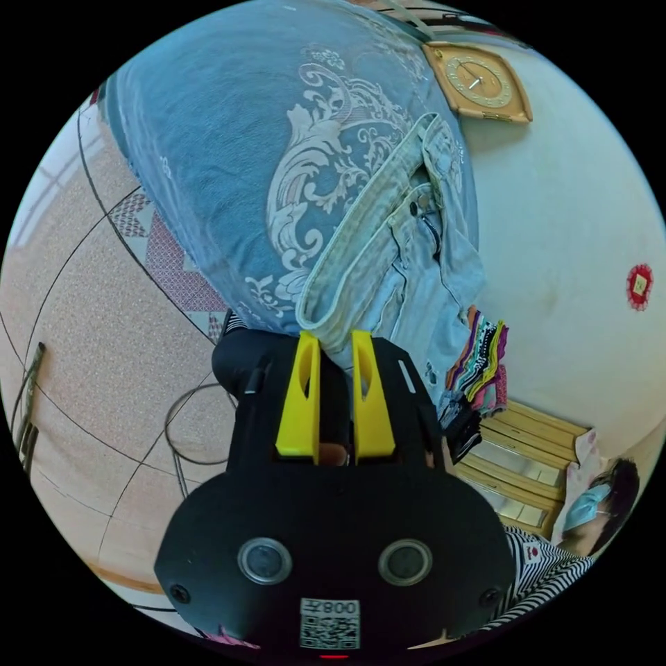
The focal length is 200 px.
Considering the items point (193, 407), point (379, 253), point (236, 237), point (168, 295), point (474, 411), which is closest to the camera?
point (236, 237)

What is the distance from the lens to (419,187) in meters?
0.22

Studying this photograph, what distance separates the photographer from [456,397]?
111.0 cm

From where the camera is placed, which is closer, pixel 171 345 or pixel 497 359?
pixel 171 345

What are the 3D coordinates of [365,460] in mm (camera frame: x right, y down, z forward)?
(11, 43, 61)

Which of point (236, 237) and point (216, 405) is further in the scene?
point (216, 405)

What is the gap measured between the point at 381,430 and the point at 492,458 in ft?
5.90

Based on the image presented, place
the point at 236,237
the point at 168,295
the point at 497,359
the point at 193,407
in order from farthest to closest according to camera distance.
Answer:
the point at 497,359 → the point at 193,407 → the point at 168,295 → the point at 236,237

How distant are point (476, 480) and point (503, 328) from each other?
1161 millimetres

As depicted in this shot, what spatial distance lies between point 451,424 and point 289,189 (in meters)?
1.35

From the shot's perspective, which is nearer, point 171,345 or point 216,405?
point 171,345

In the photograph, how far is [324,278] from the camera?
0.497 ft

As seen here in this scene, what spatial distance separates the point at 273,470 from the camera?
1.97 inches

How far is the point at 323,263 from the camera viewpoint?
14.8 cm

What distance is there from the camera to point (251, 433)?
0.211 feet

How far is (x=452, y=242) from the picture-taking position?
29.5cm

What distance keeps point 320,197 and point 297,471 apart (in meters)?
0.17

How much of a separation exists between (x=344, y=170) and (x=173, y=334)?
62.1cm

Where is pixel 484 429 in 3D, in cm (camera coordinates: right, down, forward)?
(126.8, 76.6, 126.1)

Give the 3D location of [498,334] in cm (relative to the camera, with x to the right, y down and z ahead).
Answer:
(82.5, -2.4, 78.2)

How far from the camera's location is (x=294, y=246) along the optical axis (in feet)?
0.44

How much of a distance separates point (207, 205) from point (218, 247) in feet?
0.12

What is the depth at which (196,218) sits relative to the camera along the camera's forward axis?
0.357 feet
